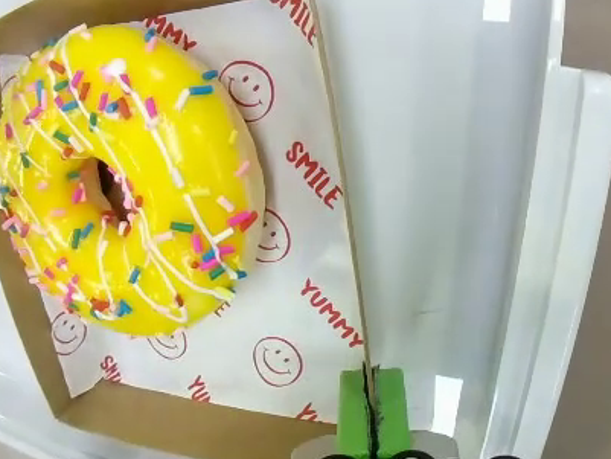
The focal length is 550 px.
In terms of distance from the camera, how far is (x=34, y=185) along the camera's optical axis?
149 mm

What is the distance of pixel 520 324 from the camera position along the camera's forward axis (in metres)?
0.142

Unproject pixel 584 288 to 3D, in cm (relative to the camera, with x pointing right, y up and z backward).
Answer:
(7.2, -1.5, -13.0)

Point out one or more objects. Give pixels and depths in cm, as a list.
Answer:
- carton (180, 417): 19.0 cm

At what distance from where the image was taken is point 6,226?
160 millimetres

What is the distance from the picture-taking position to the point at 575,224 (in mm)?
126

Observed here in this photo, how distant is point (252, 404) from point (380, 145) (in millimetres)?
99

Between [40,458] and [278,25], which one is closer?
[278,25]

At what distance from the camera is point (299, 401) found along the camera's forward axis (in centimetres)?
17.9

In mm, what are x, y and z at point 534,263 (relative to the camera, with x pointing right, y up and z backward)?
(59, -9, -135)

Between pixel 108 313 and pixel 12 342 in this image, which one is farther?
pixel 12 342

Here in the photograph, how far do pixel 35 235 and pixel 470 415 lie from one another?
0.148m

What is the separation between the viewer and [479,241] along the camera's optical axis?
149mm

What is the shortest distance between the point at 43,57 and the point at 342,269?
0.105 m

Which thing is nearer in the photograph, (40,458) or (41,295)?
(41,295)

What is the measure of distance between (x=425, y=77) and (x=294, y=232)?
0.058 metres

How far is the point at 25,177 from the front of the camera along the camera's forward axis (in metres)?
0.148

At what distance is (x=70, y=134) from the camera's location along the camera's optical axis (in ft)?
0.449
